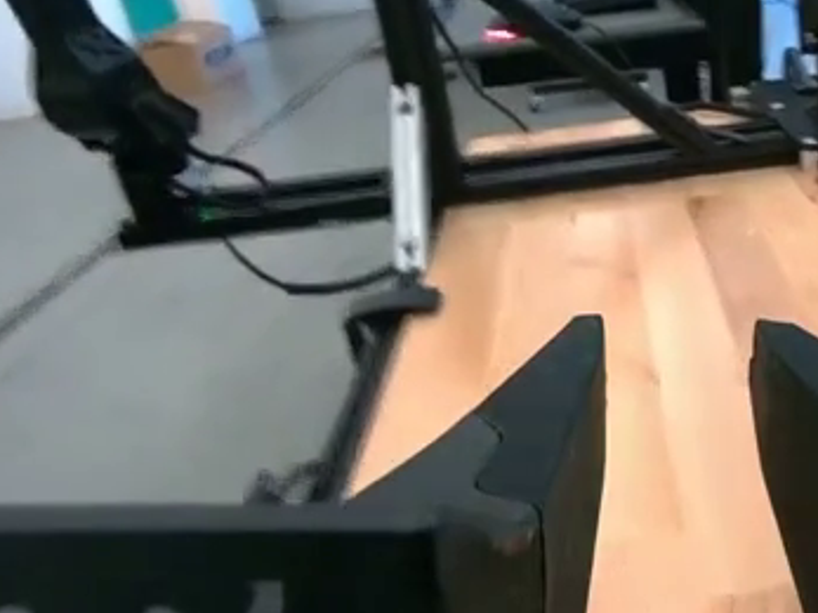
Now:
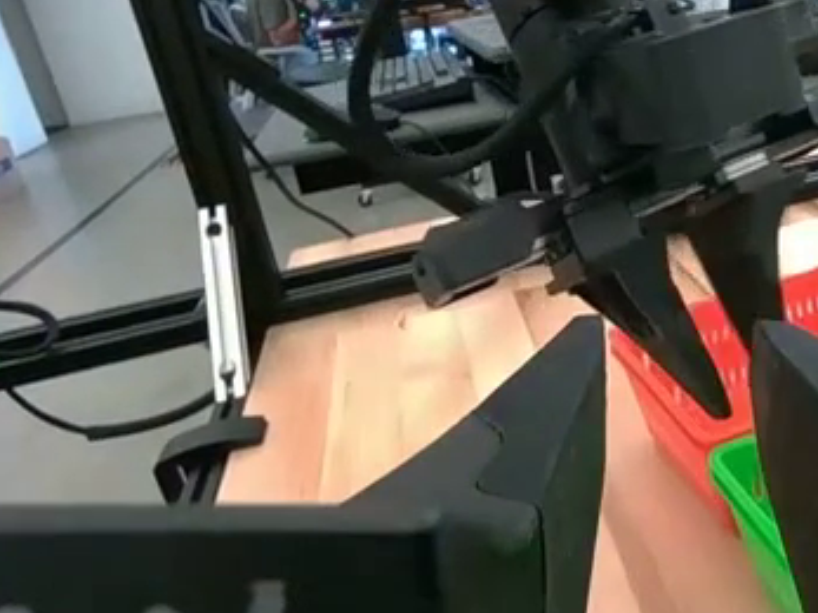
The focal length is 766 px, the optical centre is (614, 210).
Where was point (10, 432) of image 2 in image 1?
[226, 279]
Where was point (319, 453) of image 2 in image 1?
[488, 331]
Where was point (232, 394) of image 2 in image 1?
[413, 266]
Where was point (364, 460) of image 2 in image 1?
[530, 341]
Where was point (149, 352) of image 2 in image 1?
[343, 219]
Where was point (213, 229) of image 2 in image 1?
[404, 109]
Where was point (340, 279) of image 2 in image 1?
[516, 170]
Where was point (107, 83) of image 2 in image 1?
out of view
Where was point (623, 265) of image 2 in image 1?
moved
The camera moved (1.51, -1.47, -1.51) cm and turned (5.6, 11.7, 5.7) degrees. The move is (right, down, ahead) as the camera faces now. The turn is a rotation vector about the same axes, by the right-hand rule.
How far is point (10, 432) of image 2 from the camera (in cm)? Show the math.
In image 1: (226, 279)
Lens distortion: too large to triangulate
Depth by eye ≈ 211.9 cm
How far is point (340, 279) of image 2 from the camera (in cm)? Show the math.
In image 1: (516, 170)
Lens distortion: small
Corrected for the turn = (516, 170) rotated by (-5.6, -11.7, -5.7) degrees = (351, 263)
Disparity in y = 263 - 279 = -16 px
Pixels from centre = 263 - 210 = 53 px
Depth = (focal length · move down - pixels from centre · move ahead) / disparity = (766 · (-1.47) - 53 · (-1.51)) / (-16) = (-1126.02 - (-80.03)) / (-16) = -1045.99 / (-16) = 65.4 cm
